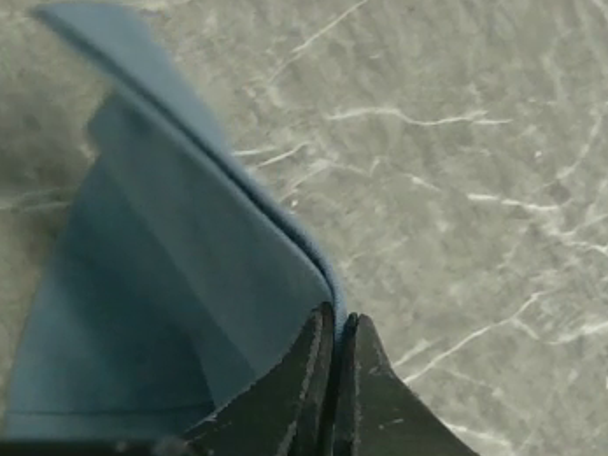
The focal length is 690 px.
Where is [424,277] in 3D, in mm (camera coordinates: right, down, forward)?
(65, 27, 364)

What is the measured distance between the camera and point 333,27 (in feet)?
1.075

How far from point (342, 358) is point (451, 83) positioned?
0.280 meters

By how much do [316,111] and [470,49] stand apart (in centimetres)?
11.2

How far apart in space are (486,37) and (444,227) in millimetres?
112

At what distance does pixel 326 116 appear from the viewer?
1.074 feet

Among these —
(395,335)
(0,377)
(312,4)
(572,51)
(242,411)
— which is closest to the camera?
(242,411)

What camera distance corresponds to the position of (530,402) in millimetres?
416

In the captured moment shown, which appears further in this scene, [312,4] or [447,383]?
[447,383]

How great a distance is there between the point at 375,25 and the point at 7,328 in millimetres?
215

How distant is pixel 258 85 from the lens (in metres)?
0.307

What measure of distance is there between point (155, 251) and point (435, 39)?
0.635 feet

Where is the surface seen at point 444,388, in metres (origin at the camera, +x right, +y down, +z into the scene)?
(0.079, 0.089, 0.375)

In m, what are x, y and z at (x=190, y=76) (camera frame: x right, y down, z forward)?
(-0.046, -0.062, 0.290)

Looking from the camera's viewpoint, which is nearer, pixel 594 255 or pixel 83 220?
pixel 83 220

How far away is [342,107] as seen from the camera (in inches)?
13.08

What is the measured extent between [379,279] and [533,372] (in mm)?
142

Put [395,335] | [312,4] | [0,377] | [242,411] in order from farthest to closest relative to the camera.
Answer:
[395,335]
[312,4]
[0,377]
[242,411]

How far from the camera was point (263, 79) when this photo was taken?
12.15 inches

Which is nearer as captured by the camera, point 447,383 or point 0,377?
point 0,377

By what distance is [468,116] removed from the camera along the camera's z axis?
1.243ft

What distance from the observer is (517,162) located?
403 millimetres

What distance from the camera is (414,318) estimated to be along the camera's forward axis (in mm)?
361
